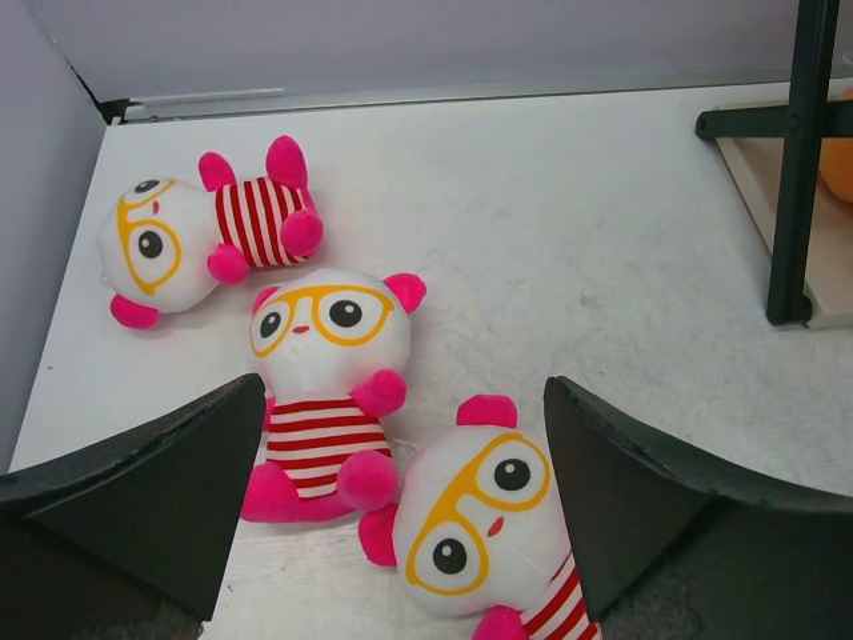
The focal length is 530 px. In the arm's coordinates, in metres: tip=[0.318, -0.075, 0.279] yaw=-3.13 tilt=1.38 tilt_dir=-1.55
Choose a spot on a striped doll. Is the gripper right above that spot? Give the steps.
Striped doll: pixel (329, 339)
Going straight down, the gripper lands at: (423, 503)
Offset right in the image ~ -0.065 m
Offset up in the image ~ 0.103 m
Image right, in the arm's axes = (cos(yaw), sin(yaw)) = (cos(-3.13), sin(-3.13)) = (-1.000, -0.012)
Image up, in the arm's axes = (-sin(yaw), cos(yaw)) = (0.012, -1.000)
Move = offset right * image right + offset up * image up = -0.065 * (-1.000, -0.012) + 0.103 * (0.012, -1.000) = (0.066, -0.102) m
Goal = tip + move = (0.318, -0.075) + (0.066, -0.102) = (0.384, -0.177) m
Distance to move = sqrt(0.066**2 + (-0.102)**2) = 0.121 m
Lined up (within 0.02 m)? 0.121 >= 0.02, so no
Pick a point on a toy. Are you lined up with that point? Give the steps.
Toy: pixel (176, 240)
Going straight down, the gripper lands at: (423, 503)
Offset right in the image ~ -0.198 m
Offset up in the image ~ 0.195 m
Image right, in the arm's axes = (cos(yaw), sin(yaw)) = (cos(-3.13), sin(-3.13)) = (-1.000, -0.012)
Image up, in the arm's axes = (-sin(yaw), cos(yaw)) = (0.012, -1.000)
Move = offset right * image right + offset up * image up = -0.198 * (-1.000, -0.012) + 0.195 * (0.012, -1.000) = (0.200, -0.193) m
Goal = tip + move = (0.318, -0.075) + (0.200, -0.193) = (0.518, -0.268) m
Distance to move = sqrt(0.200**2 + (-0.193)**2) = 0.278 m
Lined up (within 0.02 m)? 0.278 >= 0.02, so no
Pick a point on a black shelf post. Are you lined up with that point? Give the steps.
Black shelf post: pixel (809, 120)
Going straight down, the gripper lands at: (423, 503)
Offset right in the image ~ 0.279 m
Offset up in the image ~ 0.260 m
Image right, in the arm's axes = (cos(yaw), sin(yaw)) = (cos(-3.13), sin(-3.13)) = (-1.000, -0.012)
Image up, in the arm's axes = (-sin(yaw), cos(yaw)) = (0.012, -1.000)
Move = offset right * image right + offset up * image up = 0.279 * (-1.000, -0.012) + 0.260 * (0.012, -1.000) = (-0.276, -0.263) m
Goal = tip + move = (0.318, -0.075) + (-0.276, -0.263) = (0.042, -0.338) m
Distance to move = sqrt((-0.276)**2 + (-0.263)**2) = 0.381 m
Lined up (within 0.02 m)? 0.381 >= 0.02, so no
